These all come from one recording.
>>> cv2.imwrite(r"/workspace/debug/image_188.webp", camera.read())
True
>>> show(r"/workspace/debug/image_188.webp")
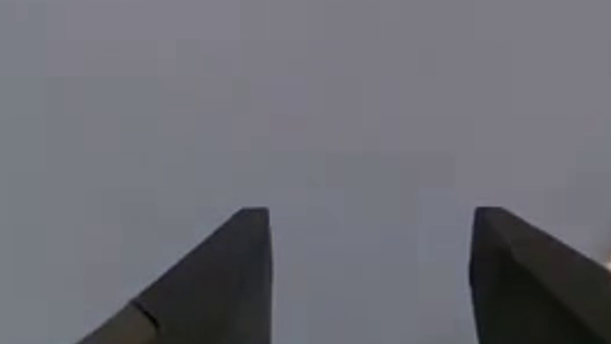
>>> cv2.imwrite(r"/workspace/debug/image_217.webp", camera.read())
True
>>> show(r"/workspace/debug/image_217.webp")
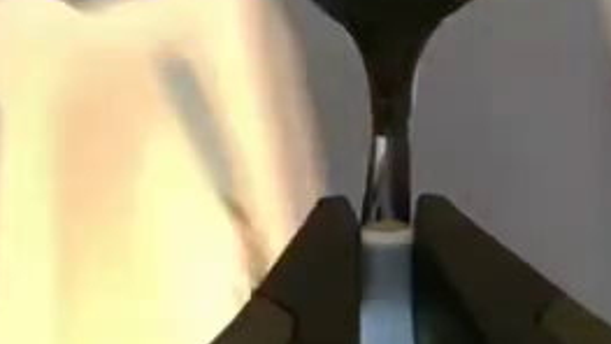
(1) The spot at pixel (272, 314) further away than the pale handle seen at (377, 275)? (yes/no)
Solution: no
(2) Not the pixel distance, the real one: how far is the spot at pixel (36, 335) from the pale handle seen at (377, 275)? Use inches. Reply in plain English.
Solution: Best guess: 10.0 inches.
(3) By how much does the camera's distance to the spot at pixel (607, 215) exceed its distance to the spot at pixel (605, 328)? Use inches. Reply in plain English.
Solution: The gap is 8.2 inches.
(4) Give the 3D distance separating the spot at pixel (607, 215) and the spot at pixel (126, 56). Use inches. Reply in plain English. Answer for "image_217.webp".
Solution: I get 9.3 inches.
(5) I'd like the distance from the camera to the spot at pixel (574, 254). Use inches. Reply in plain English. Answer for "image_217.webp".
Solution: It's 10.9 inches away.
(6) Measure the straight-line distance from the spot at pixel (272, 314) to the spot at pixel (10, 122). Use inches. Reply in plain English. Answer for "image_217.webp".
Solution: approx 11.9 inches
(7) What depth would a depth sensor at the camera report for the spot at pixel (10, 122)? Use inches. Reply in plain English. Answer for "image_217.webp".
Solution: 13.5 inches.
